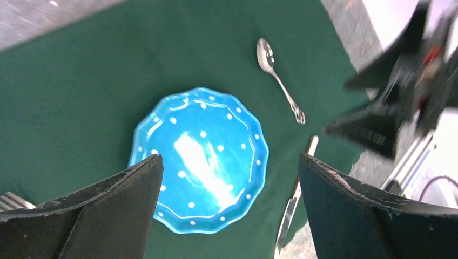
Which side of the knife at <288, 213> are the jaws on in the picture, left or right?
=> Left.
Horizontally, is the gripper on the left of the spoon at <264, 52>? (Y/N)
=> Y.
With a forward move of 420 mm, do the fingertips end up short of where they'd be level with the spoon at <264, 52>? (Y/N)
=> N.
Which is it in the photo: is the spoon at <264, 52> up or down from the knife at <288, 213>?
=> Up.
